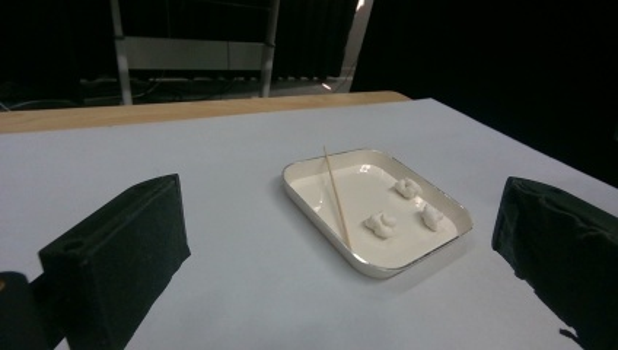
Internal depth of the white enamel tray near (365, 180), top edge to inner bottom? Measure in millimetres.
16

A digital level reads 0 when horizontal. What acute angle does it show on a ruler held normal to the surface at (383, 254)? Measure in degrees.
89

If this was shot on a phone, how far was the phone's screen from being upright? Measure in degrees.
33

